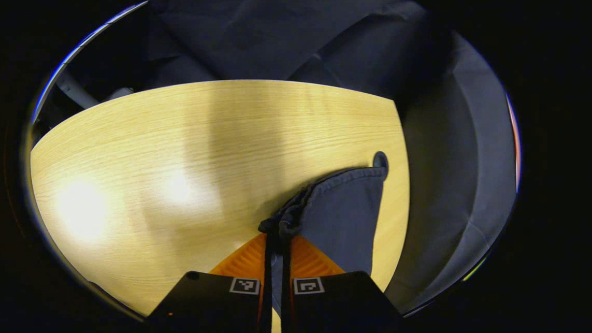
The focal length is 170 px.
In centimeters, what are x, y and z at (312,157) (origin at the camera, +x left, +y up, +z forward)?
(-1.8, 1.1, 17.6)

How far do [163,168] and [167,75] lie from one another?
83.5 cm

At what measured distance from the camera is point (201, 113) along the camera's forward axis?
11.5cm

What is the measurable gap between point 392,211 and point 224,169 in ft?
1.088

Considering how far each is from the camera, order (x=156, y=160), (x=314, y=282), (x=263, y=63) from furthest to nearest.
(x=263, y=63) → (x=156, y=160) → (x=314, y=282)

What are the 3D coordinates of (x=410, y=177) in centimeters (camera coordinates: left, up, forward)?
(-28.1, -3.0, 33.5)

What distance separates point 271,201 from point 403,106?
0.372 m

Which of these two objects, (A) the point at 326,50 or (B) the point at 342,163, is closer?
(B) the point at 342,163

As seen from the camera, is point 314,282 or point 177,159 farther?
point 177,159

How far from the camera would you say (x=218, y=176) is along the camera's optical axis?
0.127 m

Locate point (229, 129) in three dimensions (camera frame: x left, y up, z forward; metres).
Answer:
(0.056, 0.036, 0.129)

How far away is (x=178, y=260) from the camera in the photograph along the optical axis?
0.103 m

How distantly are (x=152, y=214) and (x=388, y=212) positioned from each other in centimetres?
36.9

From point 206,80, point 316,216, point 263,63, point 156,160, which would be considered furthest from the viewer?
point 206,80

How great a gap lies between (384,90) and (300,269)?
0.443 meters

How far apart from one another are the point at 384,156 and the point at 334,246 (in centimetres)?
18.2

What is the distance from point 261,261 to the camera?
0.084 metres

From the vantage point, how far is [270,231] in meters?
0.128

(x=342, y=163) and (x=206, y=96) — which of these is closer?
(x=206, y=96)

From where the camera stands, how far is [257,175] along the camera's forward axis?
0.145 metres

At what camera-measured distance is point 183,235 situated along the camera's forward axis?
0.109 m

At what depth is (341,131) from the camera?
7.85 inches

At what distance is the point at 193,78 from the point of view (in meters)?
0.568
